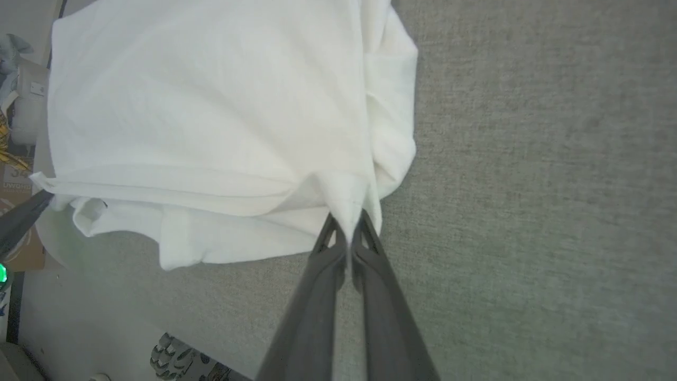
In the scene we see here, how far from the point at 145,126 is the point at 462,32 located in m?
0.190

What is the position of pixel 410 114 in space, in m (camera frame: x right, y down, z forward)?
(0.031, -0.031, 0.109)

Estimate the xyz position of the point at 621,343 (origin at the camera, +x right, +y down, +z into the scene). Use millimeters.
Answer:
(91, 50, 77)

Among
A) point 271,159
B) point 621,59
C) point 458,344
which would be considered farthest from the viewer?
point 271,159

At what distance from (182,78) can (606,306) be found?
0.729 ft

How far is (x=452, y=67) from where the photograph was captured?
9.9cm

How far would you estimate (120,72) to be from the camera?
177mm

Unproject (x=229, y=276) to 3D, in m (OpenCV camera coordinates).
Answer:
(-0.068, 0.055, 0.162)

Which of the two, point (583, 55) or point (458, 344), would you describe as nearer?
point (583, 55)

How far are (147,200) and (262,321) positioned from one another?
10.8 centimetres

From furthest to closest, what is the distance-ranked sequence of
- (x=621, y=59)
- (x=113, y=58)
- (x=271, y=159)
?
(x=113, y=58) > (x=271, y=159) > (x=621, y=59)

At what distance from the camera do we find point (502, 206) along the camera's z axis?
0.093m

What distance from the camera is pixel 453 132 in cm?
10.0

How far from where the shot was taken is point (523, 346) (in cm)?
9.2

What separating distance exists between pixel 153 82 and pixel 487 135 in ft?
0.637

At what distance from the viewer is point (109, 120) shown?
18.4cm

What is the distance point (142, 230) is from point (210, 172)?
8.9cm

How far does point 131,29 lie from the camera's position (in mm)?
180

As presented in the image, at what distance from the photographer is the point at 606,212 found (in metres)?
0.079

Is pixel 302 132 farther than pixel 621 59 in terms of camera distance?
Yes

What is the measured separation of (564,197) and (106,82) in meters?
0.275

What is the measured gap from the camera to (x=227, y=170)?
0.478ft
